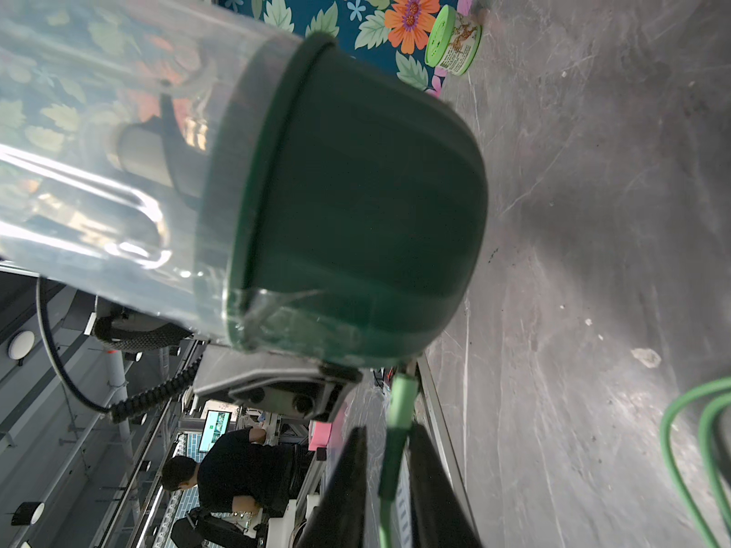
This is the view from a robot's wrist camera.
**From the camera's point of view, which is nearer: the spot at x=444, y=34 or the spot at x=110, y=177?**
The spot at x=110, y=177

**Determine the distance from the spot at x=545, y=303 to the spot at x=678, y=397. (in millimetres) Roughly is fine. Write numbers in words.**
Eighty-nine millimetres

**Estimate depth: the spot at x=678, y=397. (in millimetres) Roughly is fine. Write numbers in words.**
One hundred thirty-six millimetres

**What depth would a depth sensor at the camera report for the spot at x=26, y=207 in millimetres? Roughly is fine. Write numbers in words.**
Sixty-nine millimetres

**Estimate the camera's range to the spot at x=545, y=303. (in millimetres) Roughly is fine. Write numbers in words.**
Two hundred seventeen millimetres

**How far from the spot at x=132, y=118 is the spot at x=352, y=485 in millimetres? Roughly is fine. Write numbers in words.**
Eighty-six millimetres

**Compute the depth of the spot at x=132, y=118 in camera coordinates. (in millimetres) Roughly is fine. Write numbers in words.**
Sixty-four millimetres

